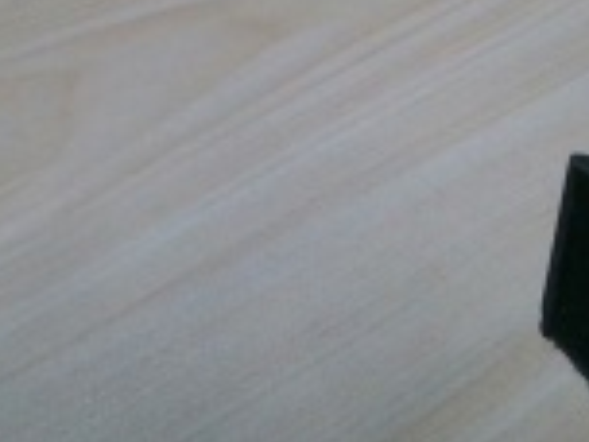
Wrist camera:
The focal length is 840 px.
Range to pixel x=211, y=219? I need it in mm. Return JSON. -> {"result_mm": 185}
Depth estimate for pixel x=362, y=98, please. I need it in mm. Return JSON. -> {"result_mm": 207}
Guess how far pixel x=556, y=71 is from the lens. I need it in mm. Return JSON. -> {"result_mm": 219}
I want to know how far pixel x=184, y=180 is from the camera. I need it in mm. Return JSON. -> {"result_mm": 189}
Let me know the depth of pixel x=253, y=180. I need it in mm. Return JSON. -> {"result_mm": 191}
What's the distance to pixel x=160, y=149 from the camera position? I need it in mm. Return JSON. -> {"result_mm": 193}
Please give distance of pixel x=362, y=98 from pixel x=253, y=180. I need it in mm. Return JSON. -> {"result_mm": 36}
